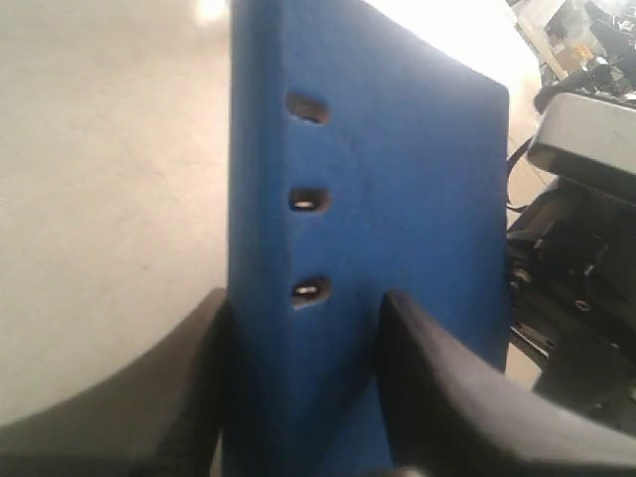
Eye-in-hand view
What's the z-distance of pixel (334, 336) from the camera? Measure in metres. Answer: 0.091
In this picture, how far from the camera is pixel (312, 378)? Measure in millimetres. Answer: 101
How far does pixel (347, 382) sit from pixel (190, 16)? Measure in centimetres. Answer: 30.4
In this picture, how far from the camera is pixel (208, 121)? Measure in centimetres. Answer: 27.8
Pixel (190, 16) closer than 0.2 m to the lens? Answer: No
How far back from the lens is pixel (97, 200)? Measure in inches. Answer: 8.0
